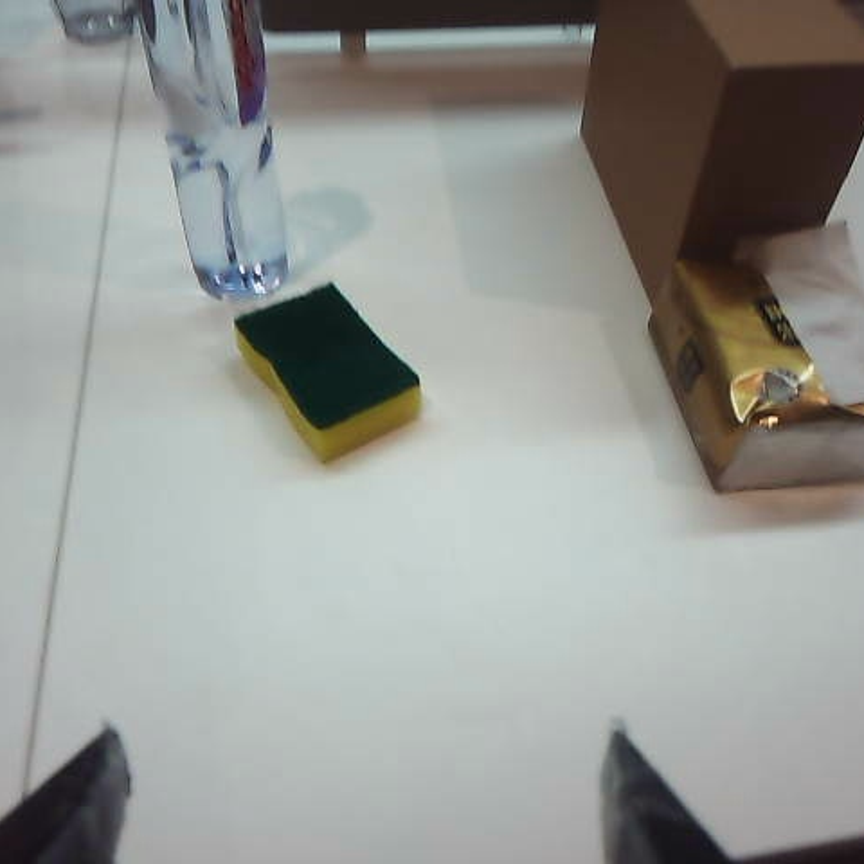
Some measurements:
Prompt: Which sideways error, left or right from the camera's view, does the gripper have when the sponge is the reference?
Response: right

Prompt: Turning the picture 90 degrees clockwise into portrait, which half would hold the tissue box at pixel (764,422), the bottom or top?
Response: bottom

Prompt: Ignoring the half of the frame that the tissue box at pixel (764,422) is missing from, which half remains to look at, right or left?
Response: right

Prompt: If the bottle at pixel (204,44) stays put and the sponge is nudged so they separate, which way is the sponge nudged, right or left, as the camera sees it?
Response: right

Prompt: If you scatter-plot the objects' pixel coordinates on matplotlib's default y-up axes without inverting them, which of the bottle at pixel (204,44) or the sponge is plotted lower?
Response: the bottle

